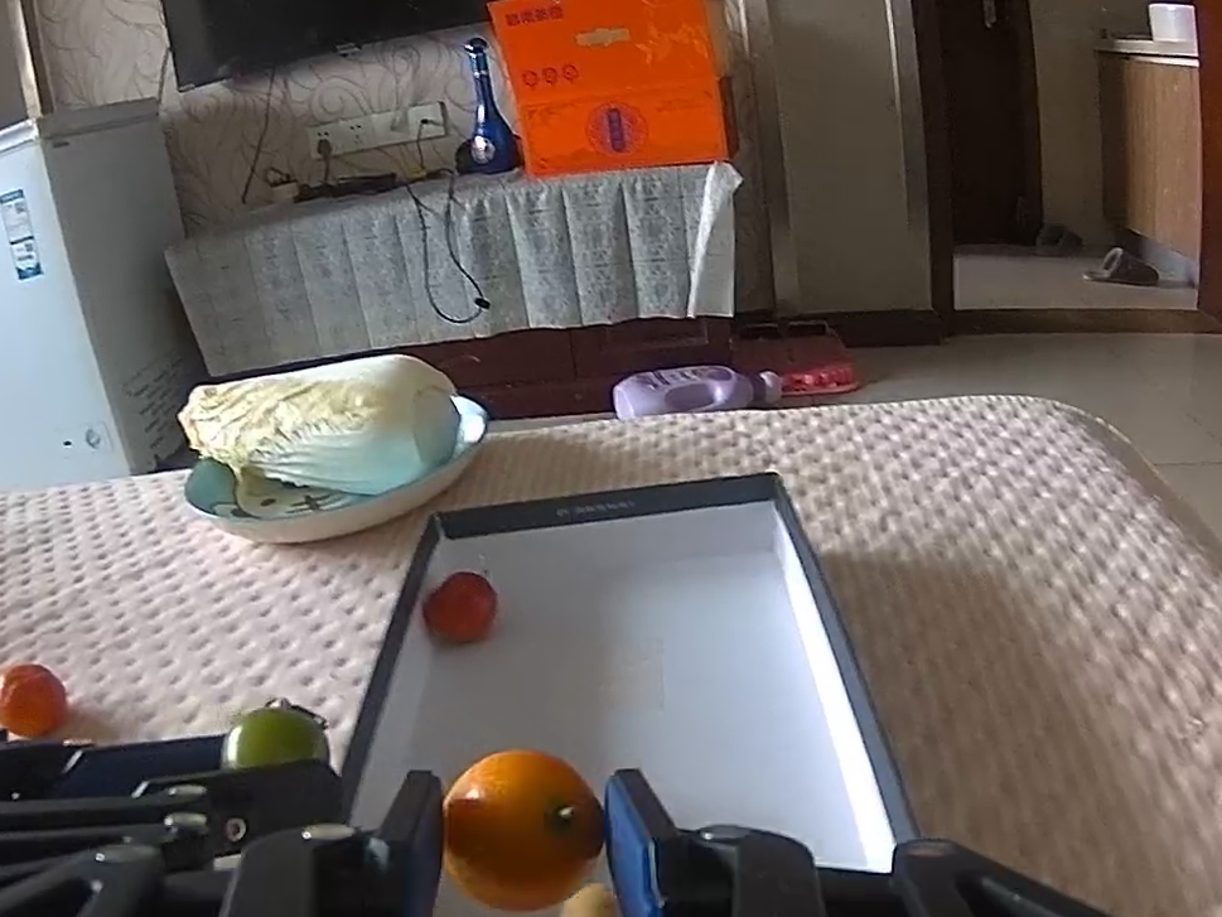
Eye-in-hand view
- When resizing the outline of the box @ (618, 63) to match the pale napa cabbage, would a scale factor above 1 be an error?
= yes
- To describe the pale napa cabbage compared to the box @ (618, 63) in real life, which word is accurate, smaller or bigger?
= smaller
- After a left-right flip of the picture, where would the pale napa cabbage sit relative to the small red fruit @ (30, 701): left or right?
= left
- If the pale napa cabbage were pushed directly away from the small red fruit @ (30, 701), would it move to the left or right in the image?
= right
